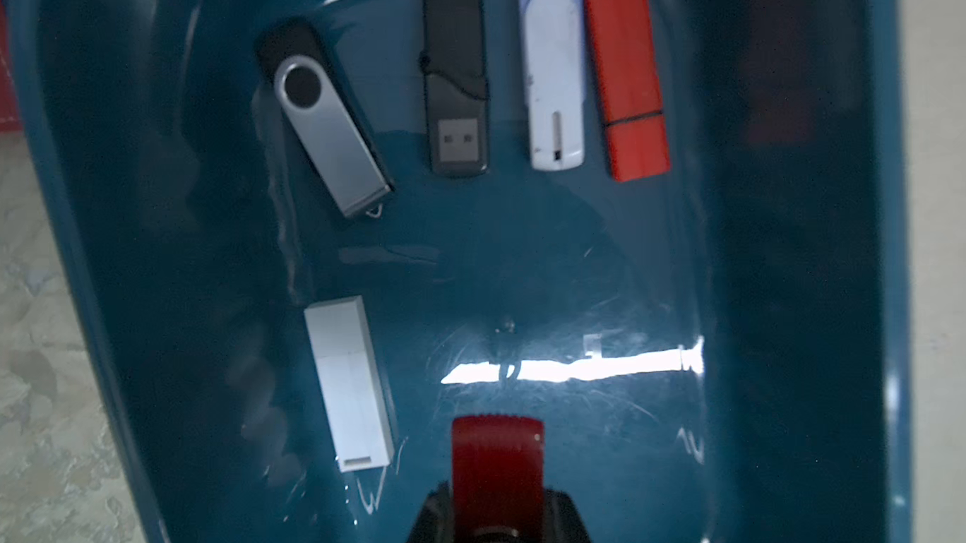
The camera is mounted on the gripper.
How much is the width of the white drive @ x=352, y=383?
0.8 inches
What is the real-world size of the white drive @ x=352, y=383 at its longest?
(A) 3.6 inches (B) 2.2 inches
B
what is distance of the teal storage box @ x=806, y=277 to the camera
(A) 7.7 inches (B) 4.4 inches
B
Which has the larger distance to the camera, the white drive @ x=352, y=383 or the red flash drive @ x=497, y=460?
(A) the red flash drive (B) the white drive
B
